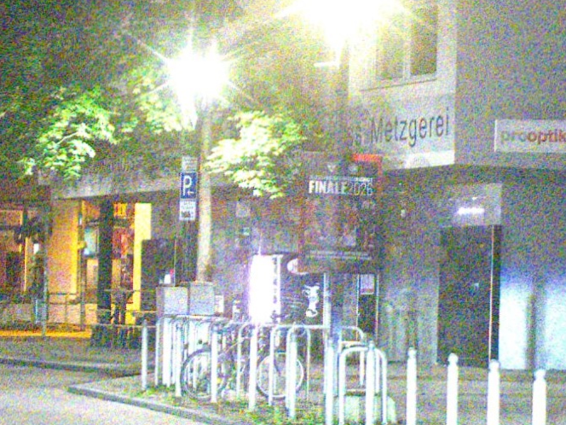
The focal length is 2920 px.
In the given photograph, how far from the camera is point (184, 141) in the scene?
49.6m

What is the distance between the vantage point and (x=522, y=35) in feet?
154

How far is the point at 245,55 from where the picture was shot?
169ft

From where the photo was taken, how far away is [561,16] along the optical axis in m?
47.2

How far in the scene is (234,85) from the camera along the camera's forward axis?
46.5 meters

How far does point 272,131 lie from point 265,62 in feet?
4.70

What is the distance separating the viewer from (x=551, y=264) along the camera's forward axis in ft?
155

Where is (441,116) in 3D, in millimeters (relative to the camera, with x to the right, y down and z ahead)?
(2606, -1566, 47937)

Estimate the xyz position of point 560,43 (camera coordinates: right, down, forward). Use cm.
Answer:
(447, -270, 4717)

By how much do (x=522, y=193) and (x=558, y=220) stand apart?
0.73 meters

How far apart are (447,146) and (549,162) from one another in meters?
1.75

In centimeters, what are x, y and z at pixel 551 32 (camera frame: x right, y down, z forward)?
(433, -287, 4708)

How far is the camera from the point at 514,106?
46.8 meters

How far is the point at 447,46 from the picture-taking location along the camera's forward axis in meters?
54.1

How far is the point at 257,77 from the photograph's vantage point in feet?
153
